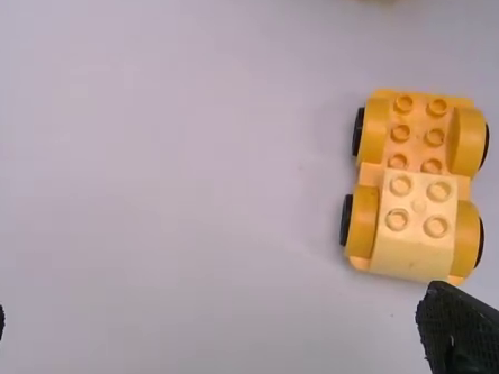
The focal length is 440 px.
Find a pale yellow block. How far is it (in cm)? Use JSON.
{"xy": [414, 248], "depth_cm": 19.3}
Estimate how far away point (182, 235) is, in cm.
25.6
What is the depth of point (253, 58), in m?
0.279
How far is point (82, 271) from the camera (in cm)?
26.5
